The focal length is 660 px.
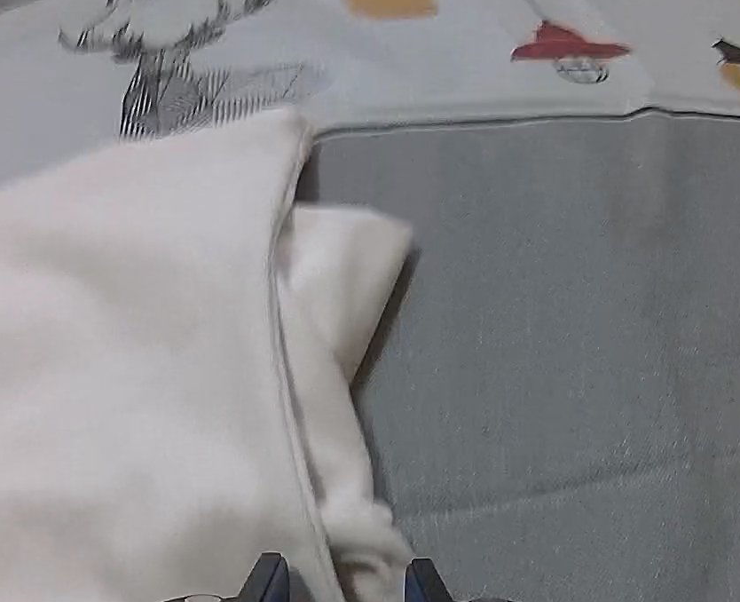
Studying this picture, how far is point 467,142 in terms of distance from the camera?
32.3cm

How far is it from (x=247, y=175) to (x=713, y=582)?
23.2cm

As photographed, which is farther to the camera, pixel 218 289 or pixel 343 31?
pixel 343 31

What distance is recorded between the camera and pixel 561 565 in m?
0.192

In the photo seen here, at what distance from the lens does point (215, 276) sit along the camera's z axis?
22.2 centimetres

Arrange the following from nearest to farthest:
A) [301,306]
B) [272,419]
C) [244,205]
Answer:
1. [272,419]
2. [301,306]
3. [244,205]

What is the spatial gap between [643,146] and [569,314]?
0.419 feet

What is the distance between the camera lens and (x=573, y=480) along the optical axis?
0.690ft

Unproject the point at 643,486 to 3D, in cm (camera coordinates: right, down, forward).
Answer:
(9.4, 6.0, 20.7)

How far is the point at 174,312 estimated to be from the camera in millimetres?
221

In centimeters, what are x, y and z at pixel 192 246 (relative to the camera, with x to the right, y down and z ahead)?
(-6.4, -2.1, 23.6)

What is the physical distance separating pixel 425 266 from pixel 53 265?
15.6 centimetres

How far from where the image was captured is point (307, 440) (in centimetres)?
17.4

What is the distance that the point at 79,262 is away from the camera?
0.256 m

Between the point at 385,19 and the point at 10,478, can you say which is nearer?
the point at 10,478

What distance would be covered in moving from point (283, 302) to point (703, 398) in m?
0.158

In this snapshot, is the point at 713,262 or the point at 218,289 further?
the point at 713,262

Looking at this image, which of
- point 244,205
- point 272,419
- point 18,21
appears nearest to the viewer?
point 272,419

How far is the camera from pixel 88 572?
175mm

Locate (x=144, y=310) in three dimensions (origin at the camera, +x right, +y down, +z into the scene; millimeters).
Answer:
(-80, 2, 228)

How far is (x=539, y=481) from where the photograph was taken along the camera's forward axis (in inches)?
8.31

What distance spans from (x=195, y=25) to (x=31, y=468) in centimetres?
33.7
